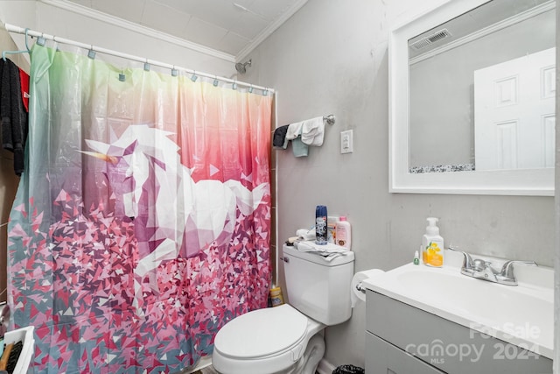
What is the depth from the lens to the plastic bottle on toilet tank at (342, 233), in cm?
133.7
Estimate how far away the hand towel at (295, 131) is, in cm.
160.1
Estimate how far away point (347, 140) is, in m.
1.34
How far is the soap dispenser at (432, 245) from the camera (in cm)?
94.7
